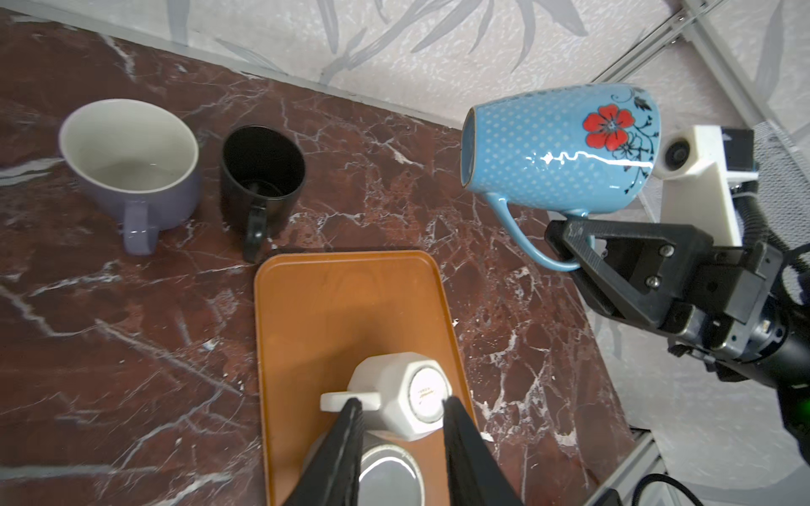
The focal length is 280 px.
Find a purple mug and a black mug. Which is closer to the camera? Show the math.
Purple mug: at (131, 175), depth ≈ 30.1 cm
Black mug: at (263, 175), depth ≈ 34.6 cm
Compare the depths: 30.1 < 34.6
Closer: purple mug
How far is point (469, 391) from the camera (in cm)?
41.7
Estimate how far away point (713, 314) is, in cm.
16.9
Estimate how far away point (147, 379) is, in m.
0.260
